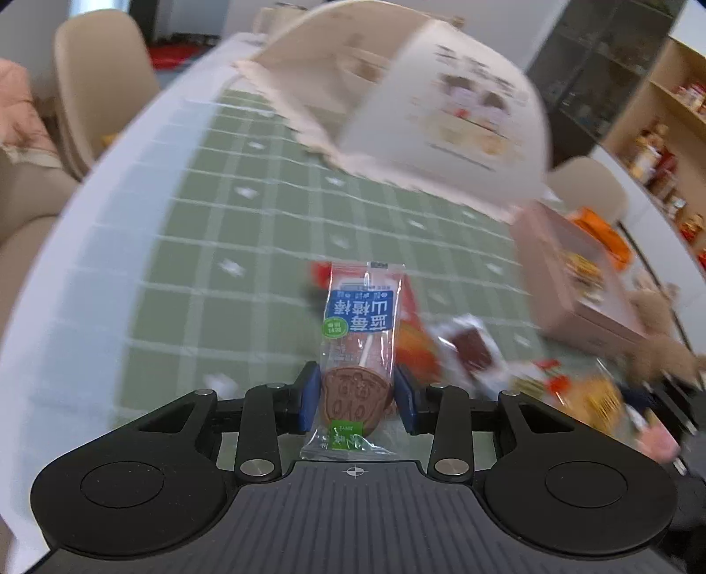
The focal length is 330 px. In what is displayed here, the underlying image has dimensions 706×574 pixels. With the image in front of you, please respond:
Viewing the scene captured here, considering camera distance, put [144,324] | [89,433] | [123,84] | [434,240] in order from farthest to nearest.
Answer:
[123,84] → [434,240] → [144,324] → [89,433]

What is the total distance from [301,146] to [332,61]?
361 mm

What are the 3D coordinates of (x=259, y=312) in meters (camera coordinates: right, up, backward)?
(-0.072, -0.015, -0.242)

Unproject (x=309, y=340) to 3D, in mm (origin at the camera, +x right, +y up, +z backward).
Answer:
(-34, -36, -243)

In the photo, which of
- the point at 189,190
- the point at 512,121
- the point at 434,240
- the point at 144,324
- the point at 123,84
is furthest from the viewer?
the point at 123,84

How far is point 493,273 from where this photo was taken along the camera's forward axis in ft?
1.255

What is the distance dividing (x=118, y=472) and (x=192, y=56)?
11.917 ft

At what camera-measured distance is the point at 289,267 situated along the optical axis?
0.910ft

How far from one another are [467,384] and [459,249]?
176 millimetres

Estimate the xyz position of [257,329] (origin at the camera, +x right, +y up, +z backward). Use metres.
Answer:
(-0.071, -0.027, -0.233)

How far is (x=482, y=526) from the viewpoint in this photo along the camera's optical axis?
4.4 centimetres

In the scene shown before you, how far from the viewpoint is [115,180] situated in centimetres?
26.3

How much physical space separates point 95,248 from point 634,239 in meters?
1.581

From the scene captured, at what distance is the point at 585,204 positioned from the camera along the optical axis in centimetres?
112.5

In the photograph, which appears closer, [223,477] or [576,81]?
[223,477]

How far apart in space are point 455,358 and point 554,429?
0.216m

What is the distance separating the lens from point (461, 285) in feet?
1.133

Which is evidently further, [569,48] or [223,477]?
[569,48]

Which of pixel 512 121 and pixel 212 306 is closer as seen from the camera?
pixel 212 306

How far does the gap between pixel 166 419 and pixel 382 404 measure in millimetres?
89

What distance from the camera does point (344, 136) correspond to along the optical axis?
0.406m

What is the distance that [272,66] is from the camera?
21.46 inches

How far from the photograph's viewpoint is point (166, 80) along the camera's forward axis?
78.82 inches
